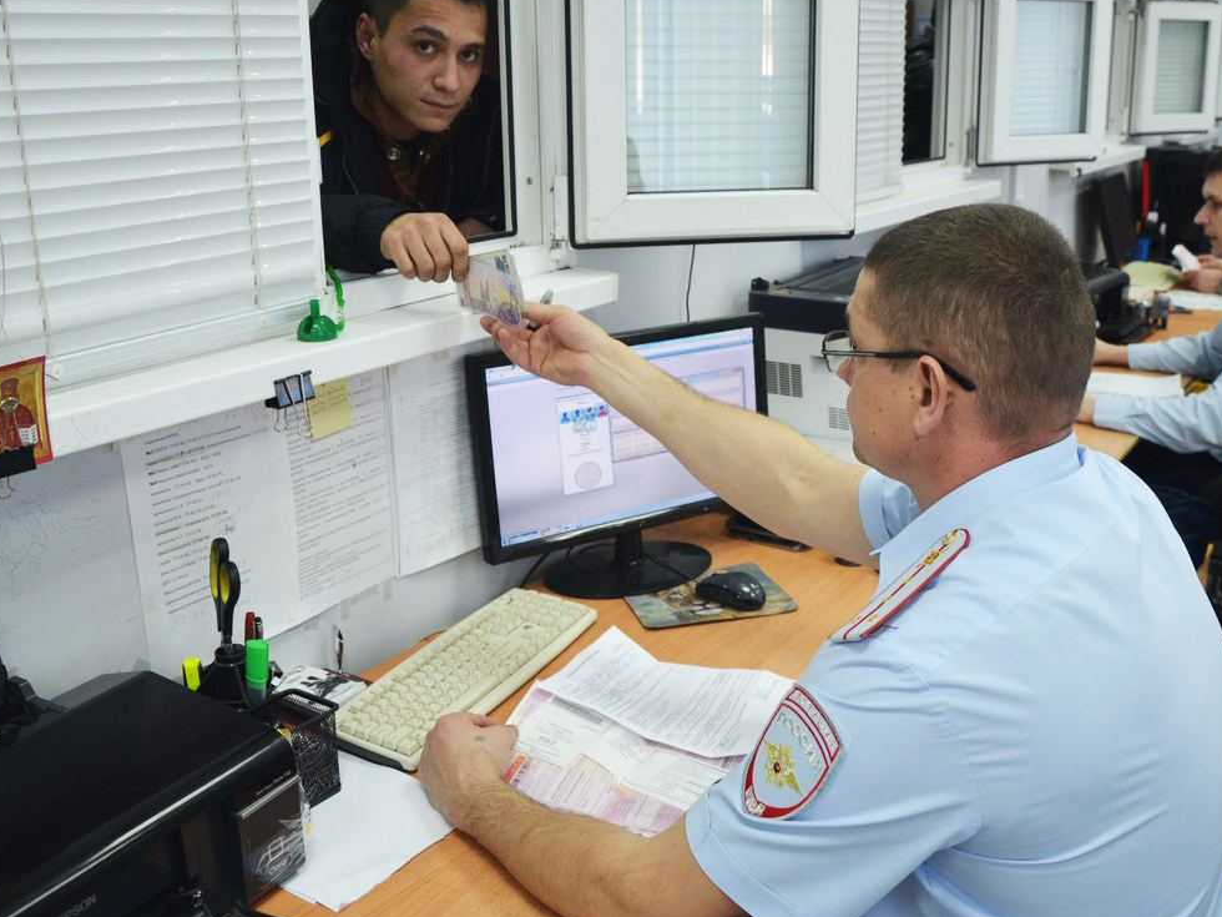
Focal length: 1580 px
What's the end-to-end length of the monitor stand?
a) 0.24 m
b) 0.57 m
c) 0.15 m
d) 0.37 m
a) 0.24 m

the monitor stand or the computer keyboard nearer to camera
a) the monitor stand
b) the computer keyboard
b) the computer keyboard

